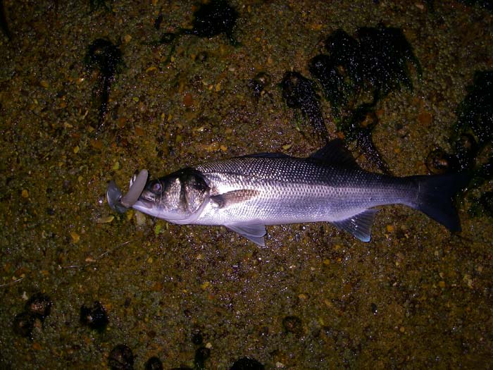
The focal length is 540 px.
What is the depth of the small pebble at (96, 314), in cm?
75.4
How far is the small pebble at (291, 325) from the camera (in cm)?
75.0
